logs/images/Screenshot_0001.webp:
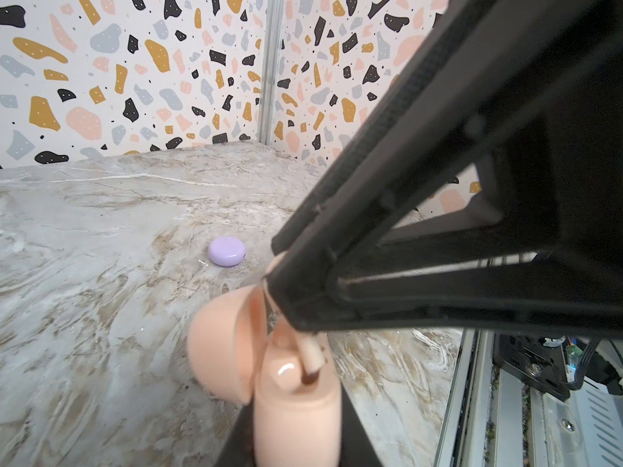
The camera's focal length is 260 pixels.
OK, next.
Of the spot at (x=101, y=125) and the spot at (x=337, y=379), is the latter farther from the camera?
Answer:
no
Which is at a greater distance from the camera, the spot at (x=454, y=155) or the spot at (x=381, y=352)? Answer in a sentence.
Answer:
Measured from the camera, the farther of the spot at (x=454, y=155) and the spot at (x=381, y=352) is the spot at (x=381, y=352).
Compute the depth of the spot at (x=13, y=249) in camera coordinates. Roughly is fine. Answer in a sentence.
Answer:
In camera coordinates, the spot at (x=13, y=249) has a depth of 29 centimeters.
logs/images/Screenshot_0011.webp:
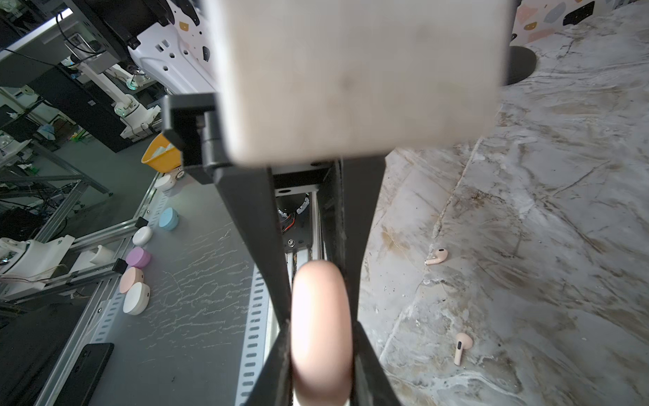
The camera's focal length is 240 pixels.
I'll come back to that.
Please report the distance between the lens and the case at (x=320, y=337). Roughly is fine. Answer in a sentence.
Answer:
Relative to the camera, the case at (x=320, y=337) sits at a depth of 7 centimeters.
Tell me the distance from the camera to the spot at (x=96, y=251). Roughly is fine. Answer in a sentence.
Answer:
Seen from the camera, the spot at (x=96, y=251) lies at a depth of 67 centimeters.
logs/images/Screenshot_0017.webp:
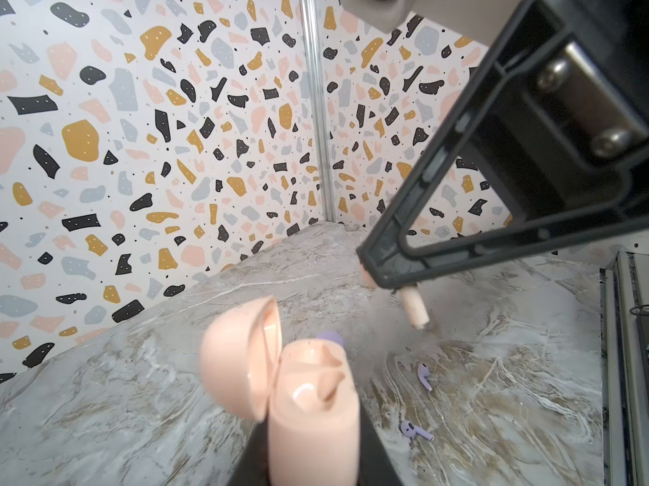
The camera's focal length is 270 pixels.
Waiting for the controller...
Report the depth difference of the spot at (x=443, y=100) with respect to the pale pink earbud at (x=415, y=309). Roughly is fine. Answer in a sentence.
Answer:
The depth gap between the pale pink earbud at (x=415, y=309) and the farther spot at (x=443, y=100) is 60 centimeters.
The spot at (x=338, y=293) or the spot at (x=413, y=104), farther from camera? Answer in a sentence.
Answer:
Between the spot at (x=338, y=293) and the spot at (x=413, y=104), the object deeper in the scene is the spot at (x=413, y=104).
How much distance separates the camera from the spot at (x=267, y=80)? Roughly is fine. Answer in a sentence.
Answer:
From where the picture was taken, the spot at (x=267, y=80) is about 75 centimeters away.
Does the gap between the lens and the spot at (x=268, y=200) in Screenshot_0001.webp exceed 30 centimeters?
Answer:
yes
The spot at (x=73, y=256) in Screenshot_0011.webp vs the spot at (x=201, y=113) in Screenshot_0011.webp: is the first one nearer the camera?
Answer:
no
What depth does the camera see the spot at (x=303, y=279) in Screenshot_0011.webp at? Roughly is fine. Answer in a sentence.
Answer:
Seen from the camera, the spot at (x=303, y=279) in Screenshot_0011.webp lies at a depth of 8 centimeters.
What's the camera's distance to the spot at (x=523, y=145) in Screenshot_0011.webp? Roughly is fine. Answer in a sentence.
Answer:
The range from the camera to the spot at (x=523, y=145) in Screenshot_0011.webp is 38 centimeters.
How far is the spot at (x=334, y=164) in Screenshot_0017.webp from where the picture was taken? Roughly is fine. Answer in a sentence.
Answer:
The range from the camera to the spot at (x=334, y=164) in Screenshot_0017.webp is 95 centimeters.
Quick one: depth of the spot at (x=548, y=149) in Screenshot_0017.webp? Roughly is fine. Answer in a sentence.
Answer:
Relative to the camera, the spot at (x=548, y=149) in Screenshot_0017.webp sits at a depth of 8 centimeters.
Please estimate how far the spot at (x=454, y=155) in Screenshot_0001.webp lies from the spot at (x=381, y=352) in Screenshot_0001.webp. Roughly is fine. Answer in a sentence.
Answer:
Between the spot at (x=454, y=155) in Screenshot_0001.webp and the spot at (x=381, y=352) in Screenshot_0001.webp, the distance is 29 centimeters.
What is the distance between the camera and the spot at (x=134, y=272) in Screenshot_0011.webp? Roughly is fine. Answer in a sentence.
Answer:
The estimated depth of the spot at (x=134, y=272) in Screenshot_0011.webp from the camera is 51 centimeters.
